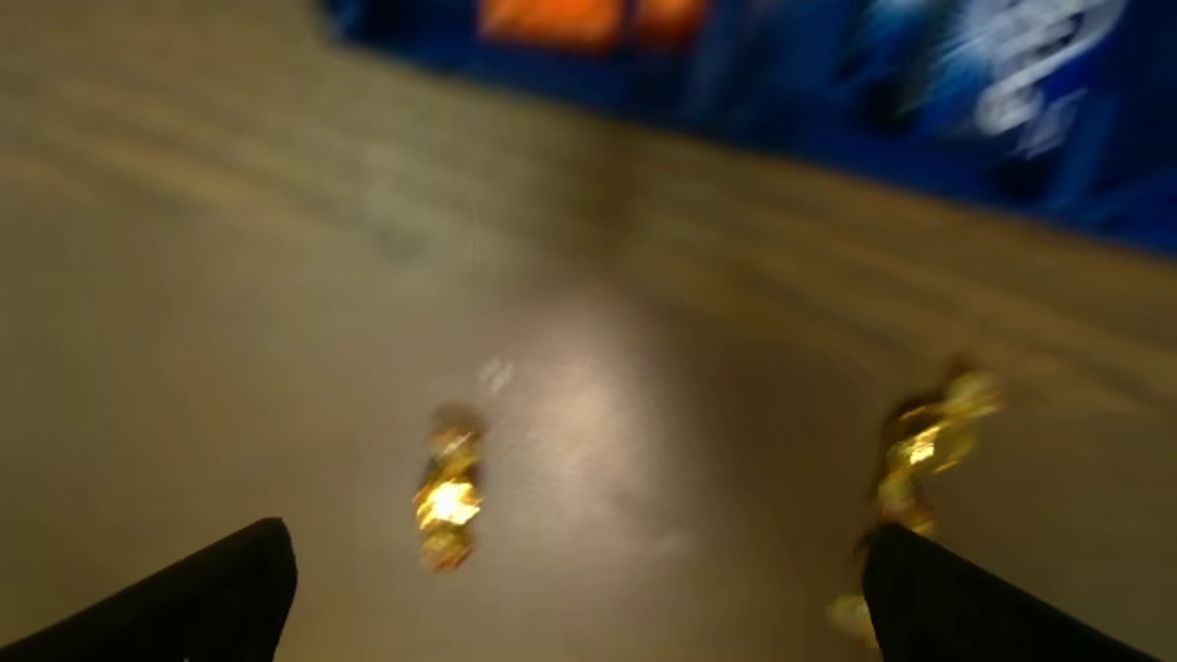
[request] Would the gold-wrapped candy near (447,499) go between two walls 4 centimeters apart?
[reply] yes
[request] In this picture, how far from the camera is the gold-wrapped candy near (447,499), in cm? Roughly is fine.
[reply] 22 centimeters
